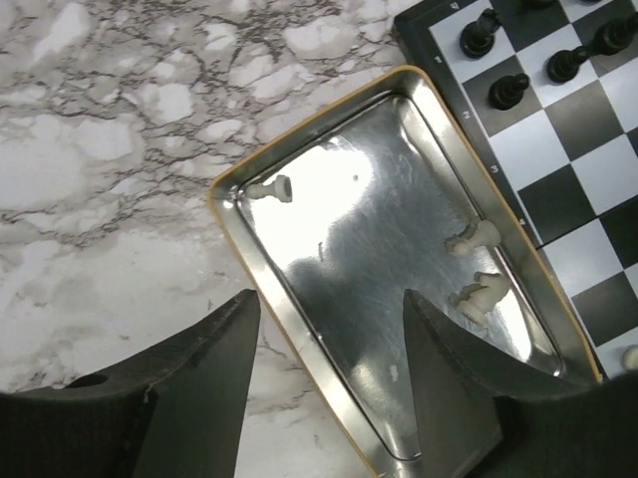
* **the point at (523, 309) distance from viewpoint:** 23 centimetres
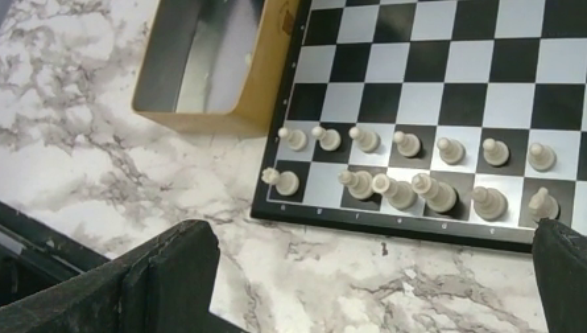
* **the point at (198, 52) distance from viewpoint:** 55 centimetres
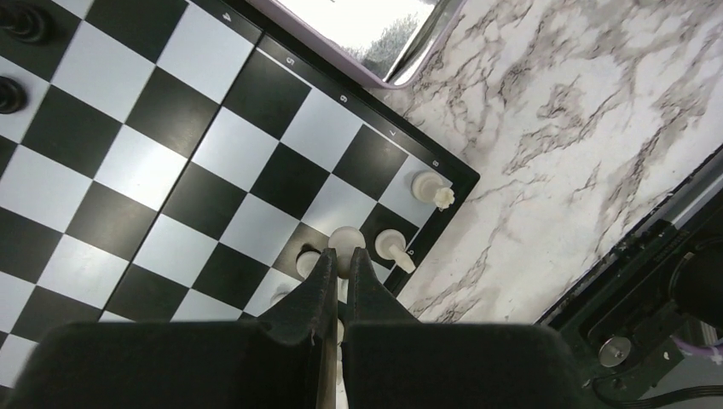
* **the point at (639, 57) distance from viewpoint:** 24 centimetres
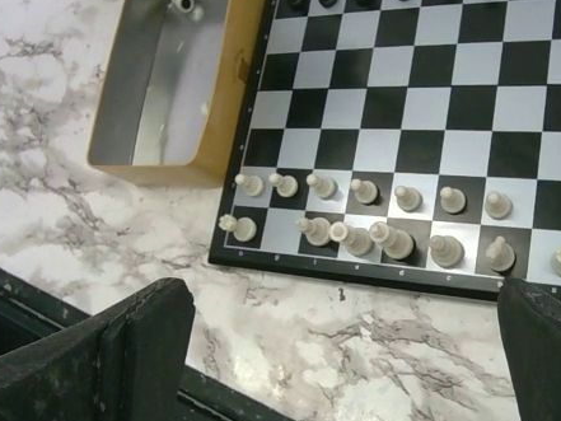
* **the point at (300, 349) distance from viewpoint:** 39 centimetres
